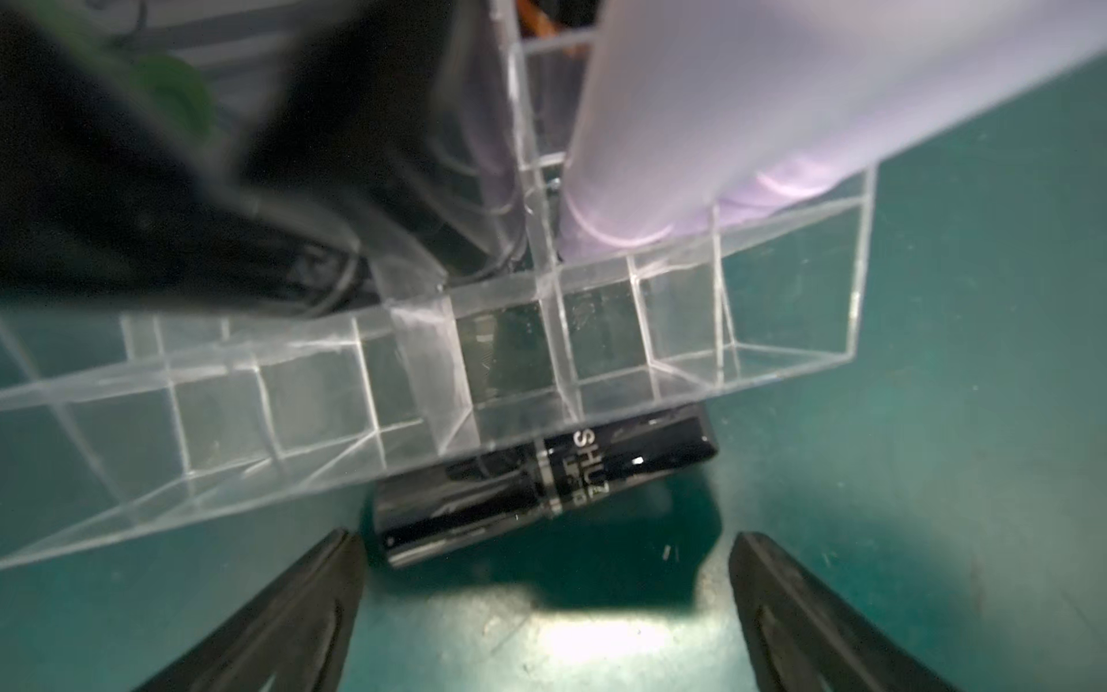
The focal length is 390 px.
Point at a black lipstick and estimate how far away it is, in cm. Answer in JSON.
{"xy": [539, 478], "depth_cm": 8.4}
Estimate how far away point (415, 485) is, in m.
0.09
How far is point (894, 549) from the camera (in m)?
0.10
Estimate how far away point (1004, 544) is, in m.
0.11
